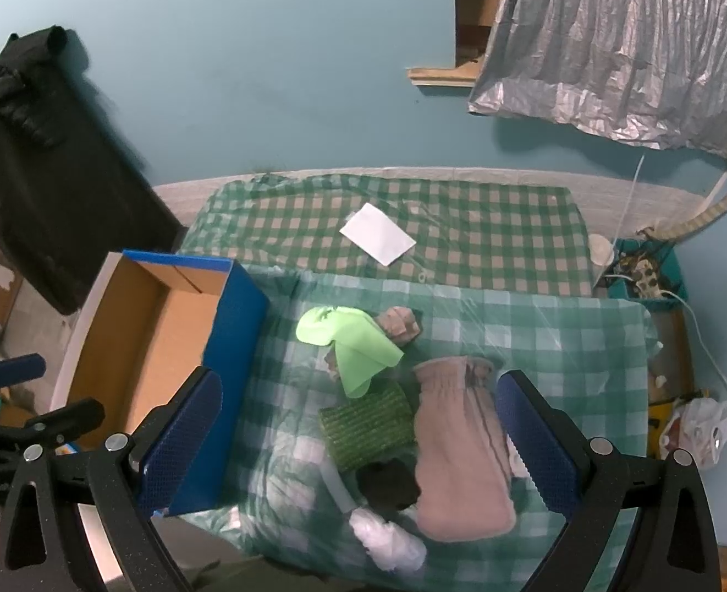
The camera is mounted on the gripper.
Can you tell me which is farther away, the spot at pixel x=527, y=18 or the spot at pixel x=424, y=259? Reply in plain English. -> Ranking the spot at pixel x=527, y=18 and the spot at pixel x=424, y=259 by depth, the farther comes out as the spot at pixel x=424, y=259.
How much farther than the spot at pixel x=413, y=94 is the spot at pixel x=599, y=243 from the camera? Reply in plain English. -> From the viewpoint, the spot at pixel x=599, y=243 is farther than the spot at pixel x=413, y=94 by approximately 20.2 centimetres.
Please tell me the depth of the spot at pixel x=482, y=443 as seen from the camera. Reply in plain English. -> Along the camera's viewing axis, the spot at pixel x=482, y=443 is 30.7 centimetres out.
how far is the spot at pixel x=599, y=243 from the spot at pixel x=424, y=259 in real life
Reply in plain English. -> Measured point to point, the spot at pixel x=424, y=259 and the spot at pixel x=599, y=243 are 62.5 centimetres apart.
what's the real distance the spot at pixel x=494, y=312 to the spot at pixel x=413, y=94
Reply in plain English. -> The segment joining the spot at pixel x=494, y=312 and the spot at pixel x=413, y=94 has a length of 57.8 centimetres.
